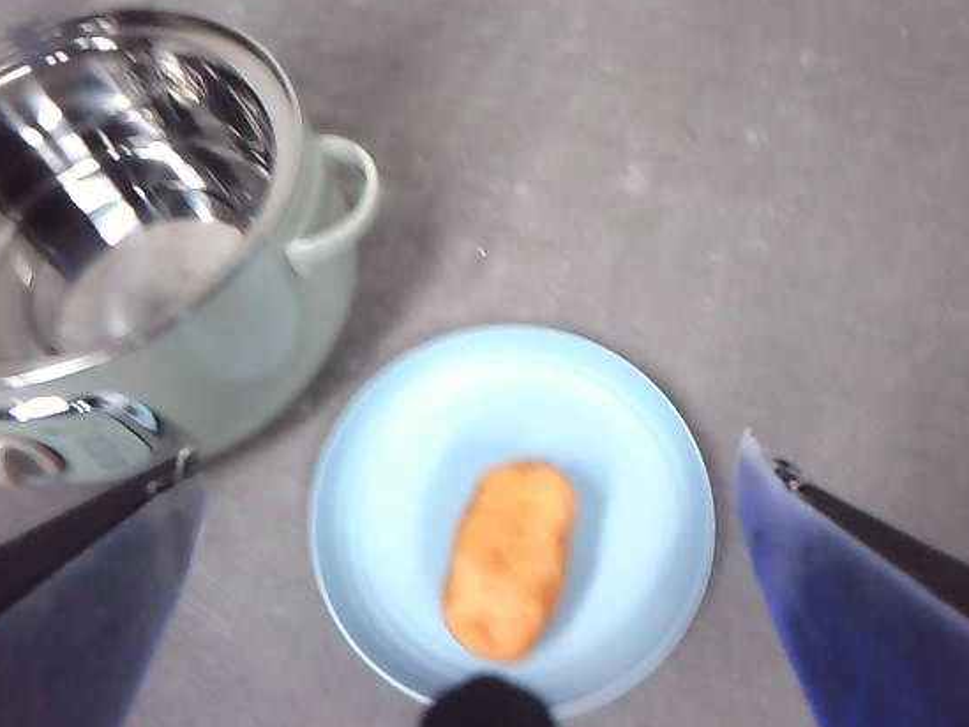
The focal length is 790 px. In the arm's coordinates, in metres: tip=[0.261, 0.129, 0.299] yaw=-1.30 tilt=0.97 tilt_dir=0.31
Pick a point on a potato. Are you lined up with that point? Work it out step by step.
Potato: at (505, 581)
Spot straight below the gripper: (504, 715)
Error right in the image ≈ 0.003 m
Error up in the image ≈ 0.047 m
Image right, in the arm's axes = (cos(yaw), sin(yaw)) = (cos(-1.30), sin(-1.30)) = (0.267, -0.964)
Image up, in the arm's axes = (-sin(yaw), cos(yaw)) = (0.964, 0.267)
Move = error right · image right + error up · image up = 0.003 · (0.267, -0.964) + 0.047 · (0.964, 0.267) = (0.046, 0.010) m
Target = tip + move = (0.261, 0.129) + (0.046, 0.010) = (0.307, 0.139) m
Distance to move = √(0.046² + 0.010²) = 0.047 m
Lined up (within 0.02 m)? 0.047 ≥ 0.02, so no
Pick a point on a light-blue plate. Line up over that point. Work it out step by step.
Light-blue plate: at (479, 399)
Spot straight below the gripper: (504, 715)
Error right in the image ≈ -0.011 m
Error up in the image ≈ 0.159 m
Image right, in the arm's axes = (cos(yaw), sin(yaw)) = (cos(-1.30), sin(-1.30)) = (0.267, -0.964)
Image up, in the arm's axes = (-sin(yaw), cos(yaw)) = (0.964, 0.267)
Move = error right · image right + error up · image up = -0.011 · (0.267, -0.964) + 0.159 · (0.964, 0.267) = (0.150, 0.053) m
Target = tip + move = (0.261, 0.129) + (0.150, 0.053) = (0.411, 0.182) m
Distance to move = √(0.150² + 0.053²) = 0.159 m
Already lined up (within 0.02 m)? 0.159 ≥ 0.02, so no
